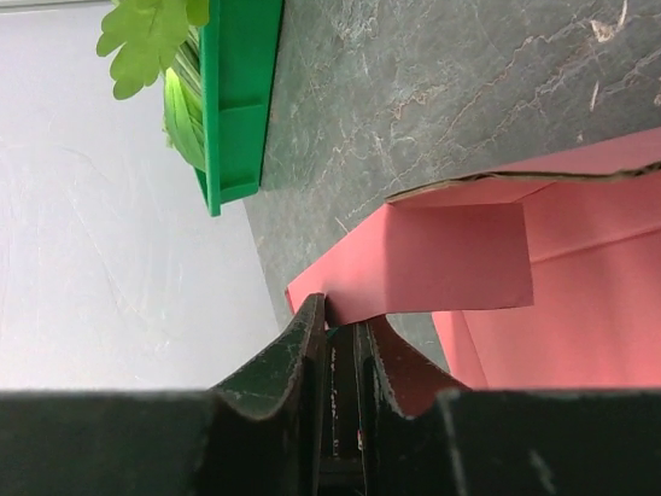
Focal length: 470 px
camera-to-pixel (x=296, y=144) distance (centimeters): 39
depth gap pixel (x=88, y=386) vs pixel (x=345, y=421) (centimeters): 48
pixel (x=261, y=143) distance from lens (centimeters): 47
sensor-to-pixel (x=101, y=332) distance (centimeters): 67
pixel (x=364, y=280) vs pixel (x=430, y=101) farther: pixel (x=430, y=101)
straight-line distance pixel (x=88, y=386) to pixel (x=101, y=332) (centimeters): 8
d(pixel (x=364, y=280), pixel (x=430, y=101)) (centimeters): 13
